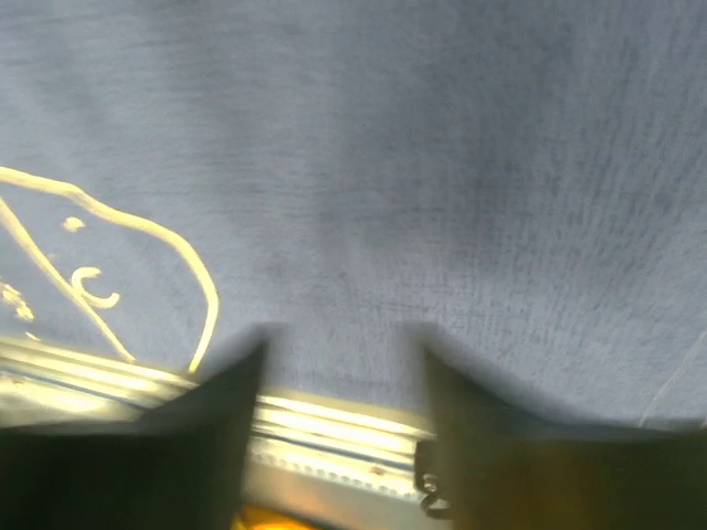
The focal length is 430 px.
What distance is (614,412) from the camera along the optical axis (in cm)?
19.2

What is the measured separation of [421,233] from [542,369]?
8.7cm

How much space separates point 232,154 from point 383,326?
9.8 cm

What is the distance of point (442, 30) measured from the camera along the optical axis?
10.4 centimetres

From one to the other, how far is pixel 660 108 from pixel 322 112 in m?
0.087

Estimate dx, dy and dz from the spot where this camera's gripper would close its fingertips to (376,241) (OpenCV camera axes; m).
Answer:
(0.012, -0.030, 0.011)

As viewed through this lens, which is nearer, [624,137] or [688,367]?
[624,137]

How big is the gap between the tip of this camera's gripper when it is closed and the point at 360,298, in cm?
3.9

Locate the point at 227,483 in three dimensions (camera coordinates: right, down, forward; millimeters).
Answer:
(-30, 51, 102)

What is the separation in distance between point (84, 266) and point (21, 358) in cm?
22.5

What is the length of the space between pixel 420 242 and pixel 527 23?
0.246ft

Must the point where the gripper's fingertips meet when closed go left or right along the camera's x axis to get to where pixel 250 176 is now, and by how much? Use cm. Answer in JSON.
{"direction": "left", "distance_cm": 3.3}

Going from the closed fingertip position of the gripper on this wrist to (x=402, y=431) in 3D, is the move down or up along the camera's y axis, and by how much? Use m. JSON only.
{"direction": "down", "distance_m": 0.084}

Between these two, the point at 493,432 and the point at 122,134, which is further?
the point at 122,134

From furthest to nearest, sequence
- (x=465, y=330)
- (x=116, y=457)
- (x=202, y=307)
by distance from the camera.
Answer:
(x=202, y=307), (x=465, y=330), (x=116, y=457)

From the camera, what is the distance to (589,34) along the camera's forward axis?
96mm

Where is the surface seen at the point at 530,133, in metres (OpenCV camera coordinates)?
(0.048, -0.036, 0.116)

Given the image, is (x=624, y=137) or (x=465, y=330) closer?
(x=624, y=137)

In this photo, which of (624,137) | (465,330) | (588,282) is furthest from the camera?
(465,330)

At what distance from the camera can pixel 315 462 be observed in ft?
1.145

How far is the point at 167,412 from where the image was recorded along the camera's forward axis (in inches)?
2.93

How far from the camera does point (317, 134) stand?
0.134 meters

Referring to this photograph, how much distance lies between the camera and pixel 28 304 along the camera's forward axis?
0.286 m

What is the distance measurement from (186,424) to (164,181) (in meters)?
0.118

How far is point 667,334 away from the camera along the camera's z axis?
15.1 cm

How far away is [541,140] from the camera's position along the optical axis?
11.6cm

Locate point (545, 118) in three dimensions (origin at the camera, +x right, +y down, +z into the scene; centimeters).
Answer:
(5.0, -3.9, 11.2)
